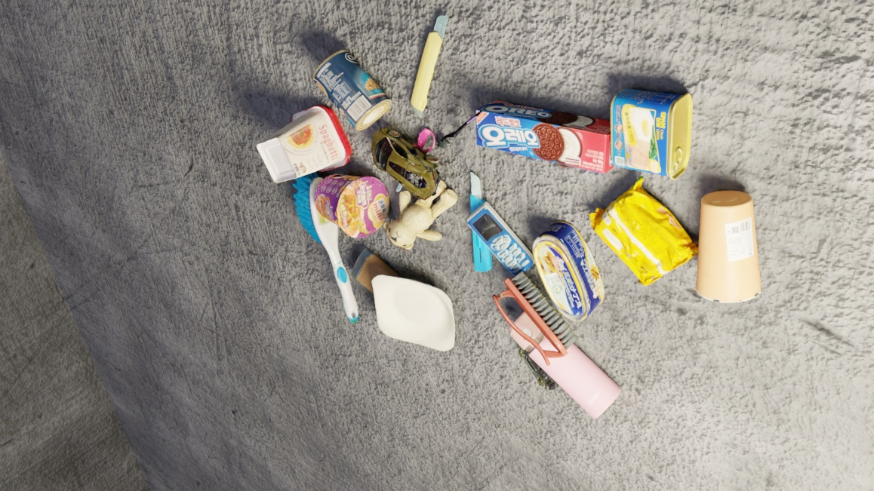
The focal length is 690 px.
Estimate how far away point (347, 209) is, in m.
1.19
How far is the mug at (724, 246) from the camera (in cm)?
84.9
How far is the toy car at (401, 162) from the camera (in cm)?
111.5
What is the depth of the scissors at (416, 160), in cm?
114.0
